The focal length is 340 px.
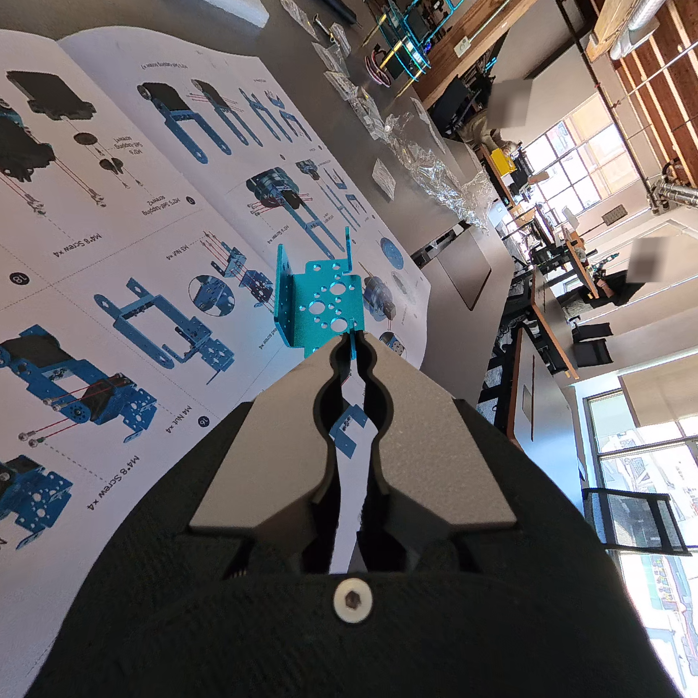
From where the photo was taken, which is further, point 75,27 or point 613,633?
point 75,27

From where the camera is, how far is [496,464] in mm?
74

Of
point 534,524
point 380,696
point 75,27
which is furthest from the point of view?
point 75,27

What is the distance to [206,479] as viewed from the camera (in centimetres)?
7.3

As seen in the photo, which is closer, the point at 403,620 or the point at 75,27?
the point at 403,620

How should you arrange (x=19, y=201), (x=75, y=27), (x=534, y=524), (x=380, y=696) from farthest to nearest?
(x=75, y=27) > (x=19, y=201) > (x=534, y=524) > (x=380, y=696)

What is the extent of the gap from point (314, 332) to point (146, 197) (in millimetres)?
118

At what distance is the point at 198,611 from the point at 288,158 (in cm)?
31.0

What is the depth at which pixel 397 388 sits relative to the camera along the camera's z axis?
0.099 meters

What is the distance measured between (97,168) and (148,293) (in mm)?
66

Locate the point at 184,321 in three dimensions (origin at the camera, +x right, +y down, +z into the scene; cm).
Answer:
(-8.0, -1.2, 16.8)

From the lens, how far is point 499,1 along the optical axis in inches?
114.68

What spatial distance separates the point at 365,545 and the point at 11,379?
175mm

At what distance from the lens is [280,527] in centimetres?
6.4

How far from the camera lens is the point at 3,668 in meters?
0.090

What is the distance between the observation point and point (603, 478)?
11.658 ft

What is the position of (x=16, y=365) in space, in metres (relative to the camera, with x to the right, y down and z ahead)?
(-0.113, 0.006, 0.119)

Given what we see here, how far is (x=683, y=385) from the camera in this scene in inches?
148.41

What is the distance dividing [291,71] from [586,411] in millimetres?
5451

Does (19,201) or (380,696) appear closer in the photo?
(380,696)

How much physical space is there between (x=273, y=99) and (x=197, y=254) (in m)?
0.224

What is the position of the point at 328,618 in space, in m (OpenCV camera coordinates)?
(-0.003, 0.039, 0.047)

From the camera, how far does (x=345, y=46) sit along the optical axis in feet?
1.818
